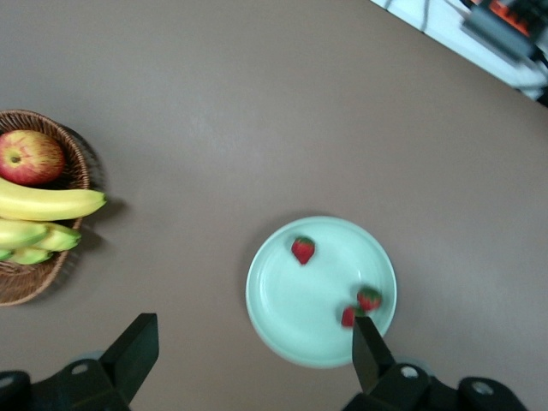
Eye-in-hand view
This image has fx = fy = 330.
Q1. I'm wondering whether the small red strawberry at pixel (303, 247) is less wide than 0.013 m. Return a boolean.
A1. false

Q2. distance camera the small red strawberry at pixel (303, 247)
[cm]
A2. 44.1 cm

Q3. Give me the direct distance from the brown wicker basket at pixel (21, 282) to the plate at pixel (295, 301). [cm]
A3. 39.7 cm

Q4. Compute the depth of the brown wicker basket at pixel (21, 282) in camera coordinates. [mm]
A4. 477 mm

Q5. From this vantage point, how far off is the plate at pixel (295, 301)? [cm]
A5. 46.0 cm

